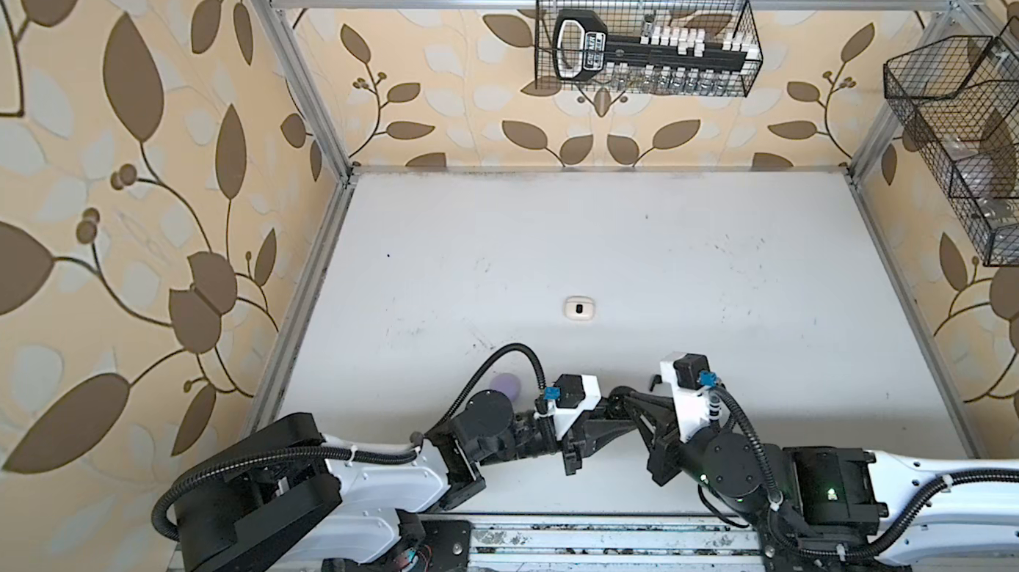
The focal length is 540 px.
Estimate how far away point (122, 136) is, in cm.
66.8
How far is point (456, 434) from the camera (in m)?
0.604
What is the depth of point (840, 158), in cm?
124.1
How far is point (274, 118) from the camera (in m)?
1.037
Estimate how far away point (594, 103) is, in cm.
113.2
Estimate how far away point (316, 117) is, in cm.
113.6
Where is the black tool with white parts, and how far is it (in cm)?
(583, 50), 85.7 cm
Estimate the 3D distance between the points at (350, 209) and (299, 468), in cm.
76.6
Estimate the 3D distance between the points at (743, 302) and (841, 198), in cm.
38.0
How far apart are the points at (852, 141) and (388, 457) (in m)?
1.120
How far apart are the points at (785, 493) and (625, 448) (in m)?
0.244
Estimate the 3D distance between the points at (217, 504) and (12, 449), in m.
0.282
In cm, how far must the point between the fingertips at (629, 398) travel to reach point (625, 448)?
6.9
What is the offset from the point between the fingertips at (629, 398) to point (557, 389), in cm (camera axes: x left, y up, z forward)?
9.0, 3.2, -6.9
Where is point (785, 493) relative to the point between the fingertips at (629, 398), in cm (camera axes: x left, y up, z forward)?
-12.0, -2.4, -19.5
